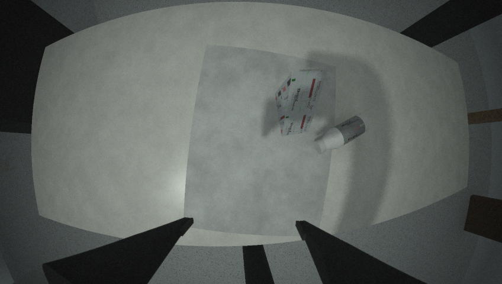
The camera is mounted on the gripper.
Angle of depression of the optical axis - 85°
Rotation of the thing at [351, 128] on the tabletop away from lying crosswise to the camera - 25°
